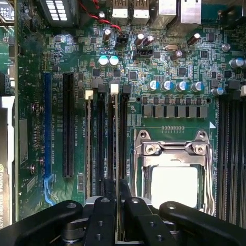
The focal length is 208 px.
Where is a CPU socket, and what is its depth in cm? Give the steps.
Pixel: (174, 177)
Endpoints: (133, 171), (212, 172)
Apparent size = sqrt((212 - 133)^2 + (172 - 171)^2) = 79 px
Actual size ≈ 7.5 cm
Distance from the camera = focal length * actual size / apparent size = 208 * 7.5 / 79 = 19.7 cm
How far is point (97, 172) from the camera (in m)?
0.187
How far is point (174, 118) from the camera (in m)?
0.191
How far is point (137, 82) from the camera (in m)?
0.189
